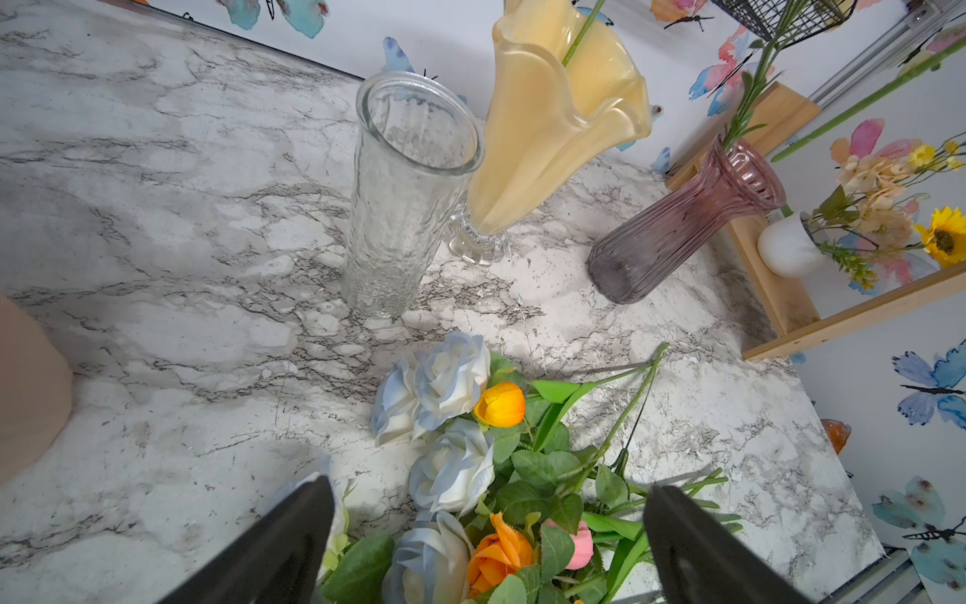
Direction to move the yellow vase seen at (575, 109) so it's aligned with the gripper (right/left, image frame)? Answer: left
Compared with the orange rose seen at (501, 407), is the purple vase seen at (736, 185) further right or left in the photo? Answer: right
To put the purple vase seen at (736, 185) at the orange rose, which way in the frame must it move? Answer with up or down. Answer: down
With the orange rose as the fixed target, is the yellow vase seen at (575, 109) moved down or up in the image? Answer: down
